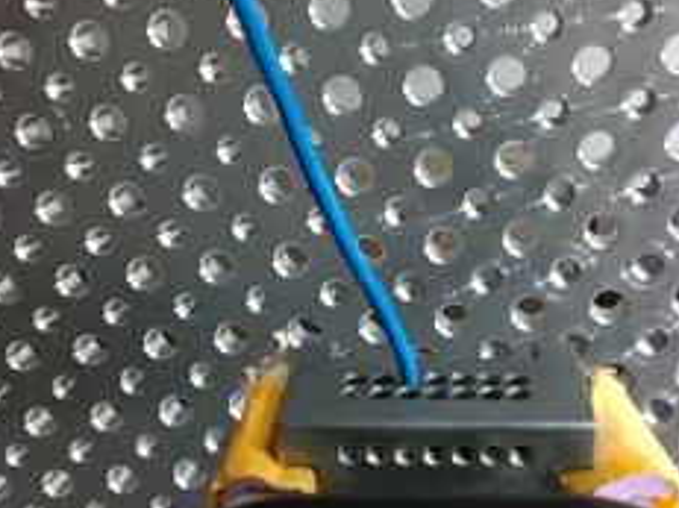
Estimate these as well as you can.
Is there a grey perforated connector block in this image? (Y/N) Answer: Y
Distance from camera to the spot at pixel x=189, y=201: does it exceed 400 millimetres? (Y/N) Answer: N
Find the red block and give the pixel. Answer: I can't see the red block here.
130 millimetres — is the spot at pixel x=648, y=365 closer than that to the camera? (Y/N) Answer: N
